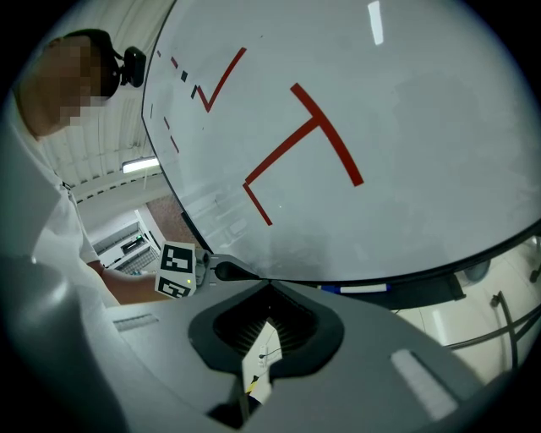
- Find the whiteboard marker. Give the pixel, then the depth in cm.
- <360, 289>, 15 cm
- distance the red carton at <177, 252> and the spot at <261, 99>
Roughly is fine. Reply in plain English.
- No red carton in view, so I can't say.
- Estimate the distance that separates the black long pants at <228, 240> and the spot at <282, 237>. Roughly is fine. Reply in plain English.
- I can't see the black long pants here.
